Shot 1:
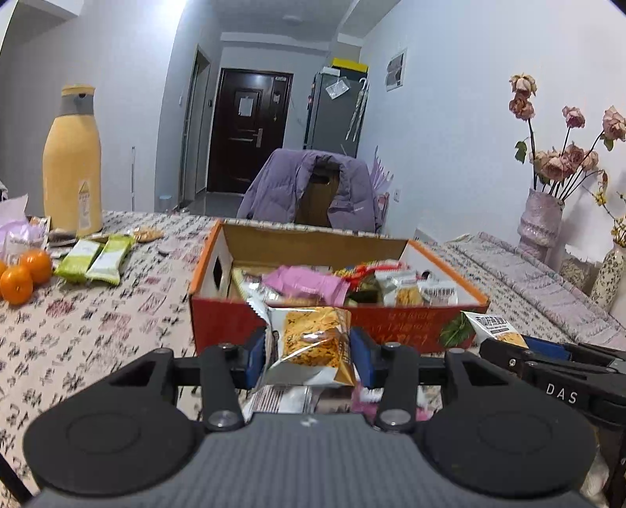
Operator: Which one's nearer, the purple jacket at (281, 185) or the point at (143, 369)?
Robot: the point at (143, 369)
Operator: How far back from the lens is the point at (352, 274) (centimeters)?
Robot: ~39.4 cm
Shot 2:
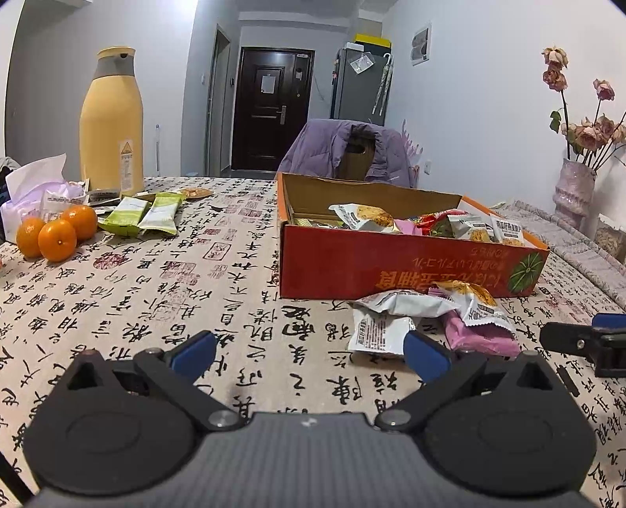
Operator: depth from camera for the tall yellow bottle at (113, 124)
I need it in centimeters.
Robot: ~40.7 cm
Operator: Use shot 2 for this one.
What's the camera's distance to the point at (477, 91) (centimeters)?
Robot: ~125.1 cm
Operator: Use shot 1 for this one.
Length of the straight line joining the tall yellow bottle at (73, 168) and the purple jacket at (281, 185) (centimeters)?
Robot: ~89.2 cm
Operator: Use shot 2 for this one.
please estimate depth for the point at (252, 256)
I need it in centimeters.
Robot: ~32.8 cm
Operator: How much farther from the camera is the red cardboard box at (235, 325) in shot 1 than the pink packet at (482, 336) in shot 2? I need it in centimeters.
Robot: 4.9 cm
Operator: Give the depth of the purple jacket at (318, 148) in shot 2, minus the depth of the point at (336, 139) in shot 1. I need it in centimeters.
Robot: -180.7 cm
